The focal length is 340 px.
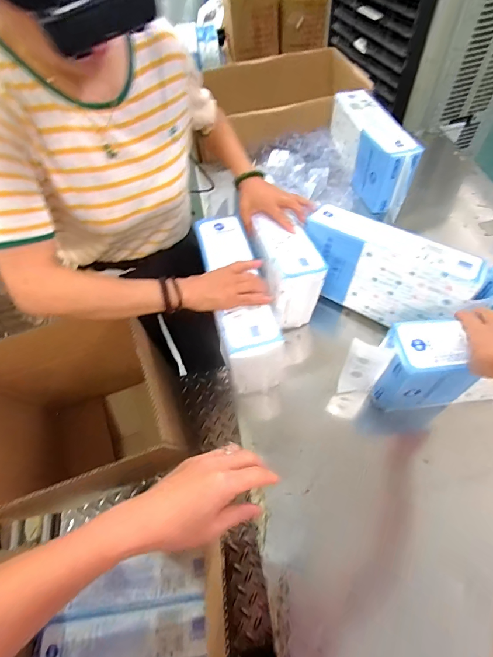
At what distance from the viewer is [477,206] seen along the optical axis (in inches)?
33.40

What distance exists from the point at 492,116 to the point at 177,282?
4.339 ft

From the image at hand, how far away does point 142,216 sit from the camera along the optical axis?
585 mm

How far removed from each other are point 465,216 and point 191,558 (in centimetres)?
101.5

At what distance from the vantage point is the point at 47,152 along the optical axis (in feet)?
1.519

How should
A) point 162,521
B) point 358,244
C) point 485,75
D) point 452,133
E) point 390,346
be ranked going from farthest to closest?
point 452,133 → point 485,75 → point 358,244 → point 390,346 → point 162,521

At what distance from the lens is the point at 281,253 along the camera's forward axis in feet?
2.039

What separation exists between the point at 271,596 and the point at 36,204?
0.647m

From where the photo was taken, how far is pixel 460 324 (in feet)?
1.706

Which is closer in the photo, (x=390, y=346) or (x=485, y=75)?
(x=390, y=346)

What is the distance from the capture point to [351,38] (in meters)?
1.226

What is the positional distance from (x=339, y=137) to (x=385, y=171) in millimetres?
223

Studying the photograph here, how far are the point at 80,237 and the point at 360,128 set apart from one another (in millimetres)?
692

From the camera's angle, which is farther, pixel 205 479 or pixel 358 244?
pixel 358 244

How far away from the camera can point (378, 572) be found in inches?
26.23

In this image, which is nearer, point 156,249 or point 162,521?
point 162,521

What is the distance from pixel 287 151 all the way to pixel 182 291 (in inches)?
26.13

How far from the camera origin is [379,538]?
0.700 meters

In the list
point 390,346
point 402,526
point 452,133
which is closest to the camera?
point 390,346

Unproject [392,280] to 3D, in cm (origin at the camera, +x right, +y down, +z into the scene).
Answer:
(26.6, -8.7, 62.4)

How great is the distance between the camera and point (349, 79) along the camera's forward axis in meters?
1.163

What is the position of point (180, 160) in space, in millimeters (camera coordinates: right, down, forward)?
(-115, -294, 601)

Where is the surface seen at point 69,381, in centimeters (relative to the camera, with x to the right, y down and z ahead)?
(-43.7, 13.2, 85.0)
